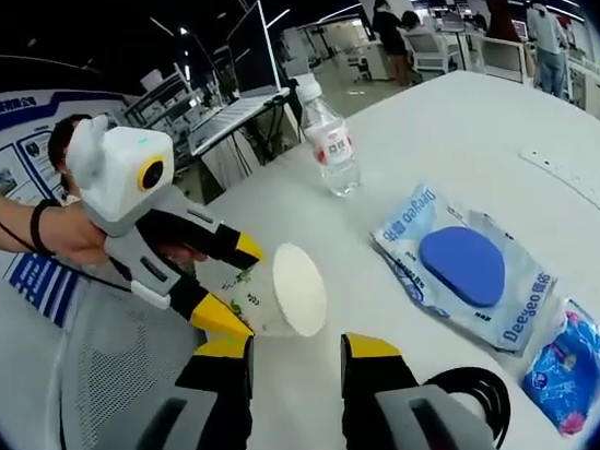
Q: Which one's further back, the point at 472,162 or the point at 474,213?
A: The point at 472,162
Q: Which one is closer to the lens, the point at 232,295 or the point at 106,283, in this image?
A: The point at 232,295
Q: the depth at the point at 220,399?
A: 5.1 centimetres
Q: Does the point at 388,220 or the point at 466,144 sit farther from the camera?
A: The point at 466,144
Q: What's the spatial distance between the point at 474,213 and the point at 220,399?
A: 29.1 centimetres
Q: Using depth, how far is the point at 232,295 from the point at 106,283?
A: 21.9 centimetres
